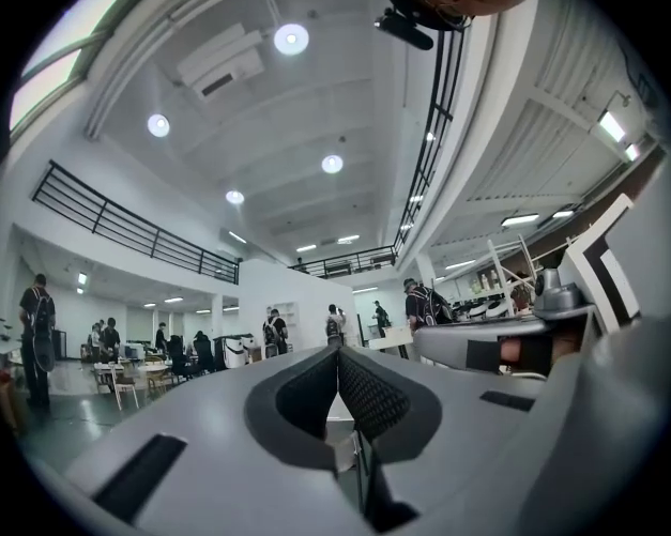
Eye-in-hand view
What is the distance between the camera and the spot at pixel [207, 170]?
358.4cm

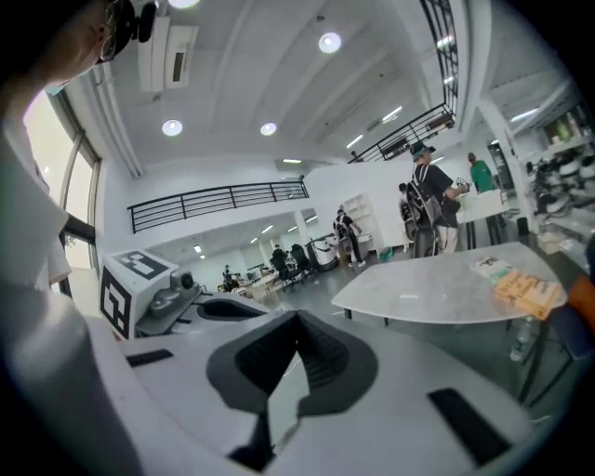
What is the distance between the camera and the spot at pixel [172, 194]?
299.1cm

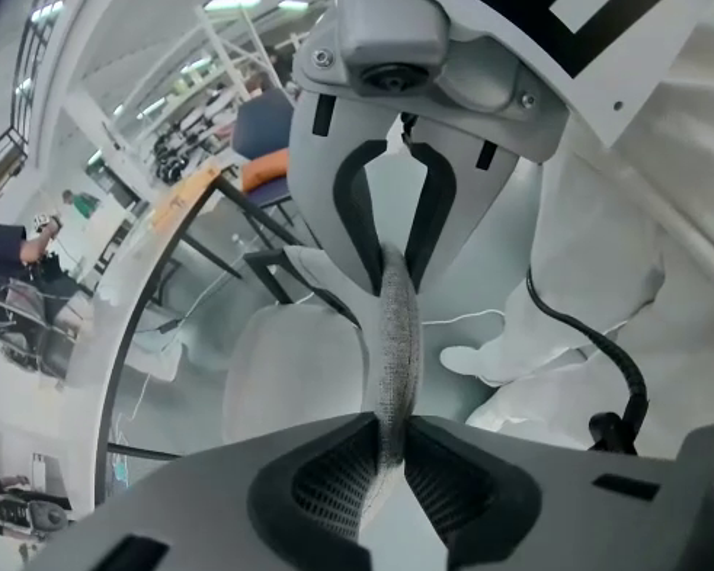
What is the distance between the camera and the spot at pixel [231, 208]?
220.8cm

